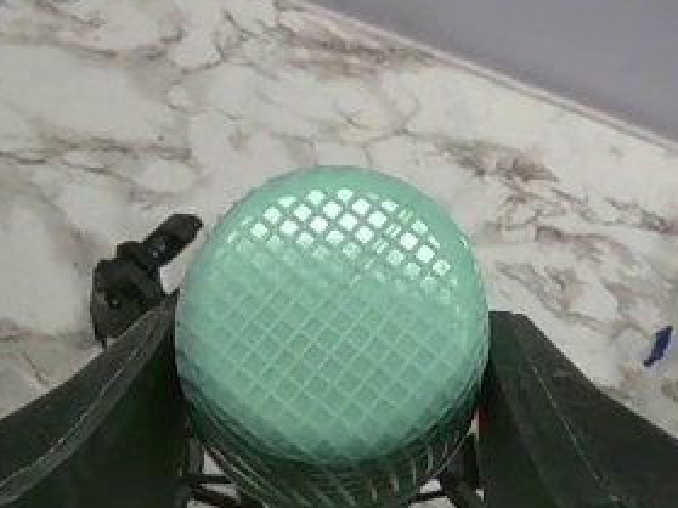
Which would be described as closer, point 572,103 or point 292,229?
point 292,229

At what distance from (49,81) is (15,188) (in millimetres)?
88

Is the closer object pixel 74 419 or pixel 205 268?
pixel 74 419

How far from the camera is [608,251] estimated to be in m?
0.727

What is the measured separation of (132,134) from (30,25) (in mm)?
113

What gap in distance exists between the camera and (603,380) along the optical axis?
2.223 ft

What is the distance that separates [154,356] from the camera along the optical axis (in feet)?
0.404

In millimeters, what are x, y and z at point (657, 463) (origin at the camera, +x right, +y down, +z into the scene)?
(29, 19, 86)

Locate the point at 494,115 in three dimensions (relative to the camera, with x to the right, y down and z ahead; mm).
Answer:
(125, -112, 757)

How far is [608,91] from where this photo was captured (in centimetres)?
76.9

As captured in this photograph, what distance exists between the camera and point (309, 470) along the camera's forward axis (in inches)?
4.68

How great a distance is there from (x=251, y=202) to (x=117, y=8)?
62.9cm

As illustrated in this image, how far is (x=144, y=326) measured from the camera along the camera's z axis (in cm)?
13.4

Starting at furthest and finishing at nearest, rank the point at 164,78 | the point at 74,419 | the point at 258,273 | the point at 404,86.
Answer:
the point at 404,86 > the point at 164,78 > the point at 258,273 > the point at 74,419

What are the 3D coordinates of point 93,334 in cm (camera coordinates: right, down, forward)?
(-15.2, 4.9, 60.1)

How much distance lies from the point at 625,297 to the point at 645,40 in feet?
0.649

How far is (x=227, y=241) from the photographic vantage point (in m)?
0.124

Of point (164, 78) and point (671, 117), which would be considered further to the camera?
point (671, 117)

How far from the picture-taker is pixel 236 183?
672 mm

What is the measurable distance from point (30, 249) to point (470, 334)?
1.764 ft

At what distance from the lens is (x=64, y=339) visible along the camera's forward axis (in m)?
0.595

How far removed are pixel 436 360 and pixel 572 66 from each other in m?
0.684

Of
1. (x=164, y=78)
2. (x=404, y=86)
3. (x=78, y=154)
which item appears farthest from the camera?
(x=404, y=86)
